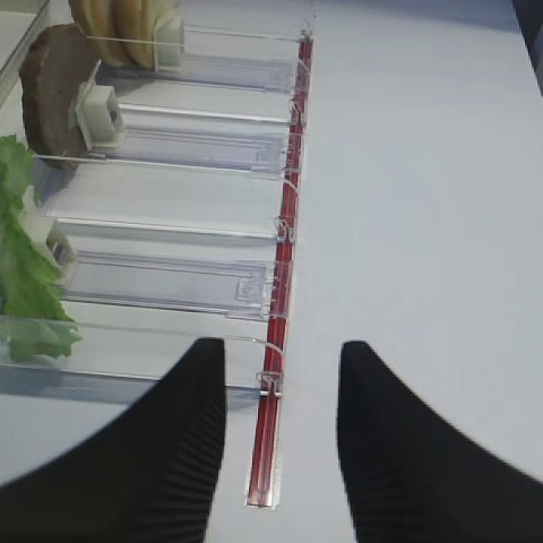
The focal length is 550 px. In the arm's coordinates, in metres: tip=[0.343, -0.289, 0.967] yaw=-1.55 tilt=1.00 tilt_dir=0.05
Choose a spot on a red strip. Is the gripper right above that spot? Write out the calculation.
Red strip: at (267, 427)
Going straight down, the gripper lands at: (298, 518)
Offset right in the picture: about -0.016 m
Offset up in the picture: about 0.043 m
Picture right, in the arm's axes = (cos(yaw), sin(yaw)) = (cos(-1.55), sin(-1.55)) = (0.021, -1.000)
Picture up, in the arm's axes = (-sin(yaw), cos(yaw)) = (1.000, 0.021)
Move = offset right * picture right + offset up * picture up = -0.016 * (0.021, -1.000) + 0.043 * (1.000, 0.021) = (0.043, 0.017) m
Goal = tip + move = (0.343, -0.289) + (0.043, 0.017) = (0.386, -0.272) m
Length of the move = sqrt(0.043^2 + 0.017^2) = 0.046 m
Lined up (within 0.02 m)? 0.046 >= 0.02, so no
